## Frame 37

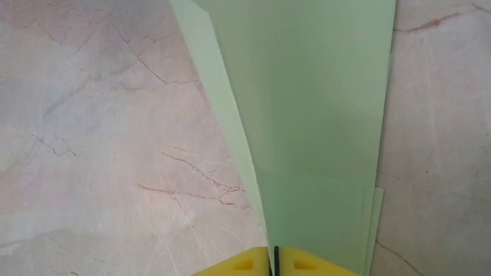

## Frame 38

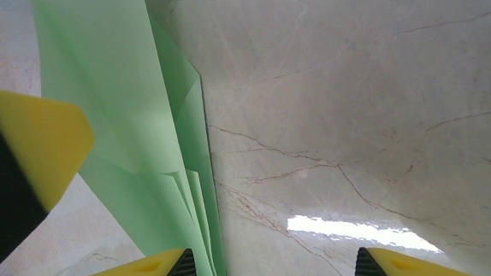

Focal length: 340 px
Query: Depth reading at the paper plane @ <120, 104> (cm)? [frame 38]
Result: 16.0 cm
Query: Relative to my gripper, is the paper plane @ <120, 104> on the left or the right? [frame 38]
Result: left
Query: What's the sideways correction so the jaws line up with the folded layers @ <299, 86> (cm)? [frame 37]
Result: 0.8 cm to the right
